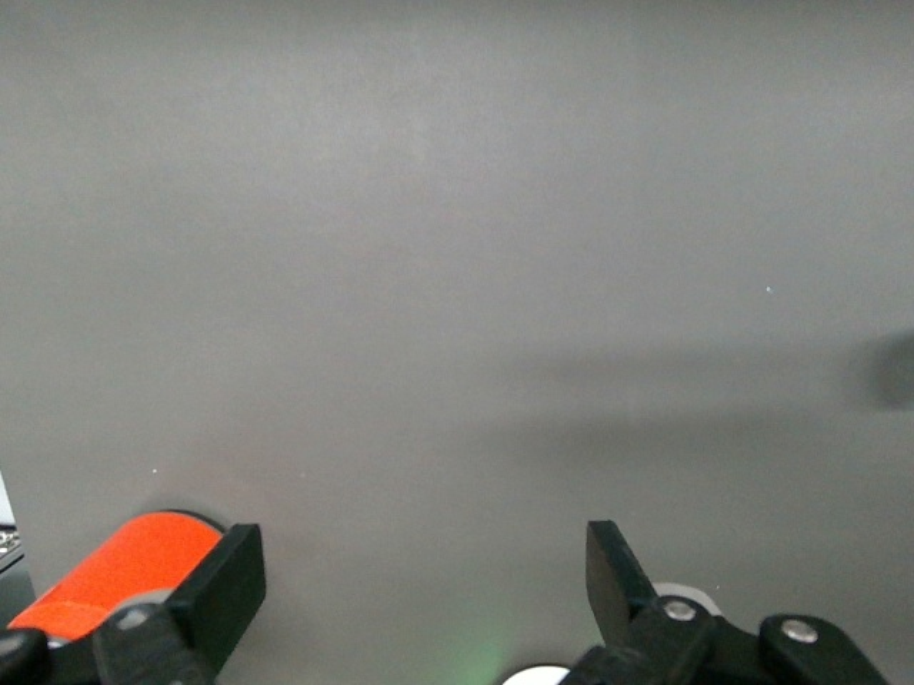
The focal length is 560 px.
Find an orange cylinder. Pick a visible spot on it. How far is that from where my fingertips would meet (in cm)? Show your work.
Where the fingertips would meet: at (426, 557), depth ≈ 16.4 cm
Orange cylinder: at (157, 548), depth ≈ 59.7 cm
Ahead = object depth - fingertip depth = 59.7 - 16.4 = 43.3 cm
Right of the fingertips ≈ -32.0 cm
Down from the fingertips ≈ 15.5 cm
Distance = sqrt(ahead^2 + right^2 + down^2) = sqrt(43.3^2 + (-32.0)^2 + 15.5^2) = 56.0 cm
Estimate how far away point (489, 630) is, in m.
0.677
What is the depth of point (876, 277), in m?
0.548
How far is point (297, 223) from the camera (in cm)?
58.2
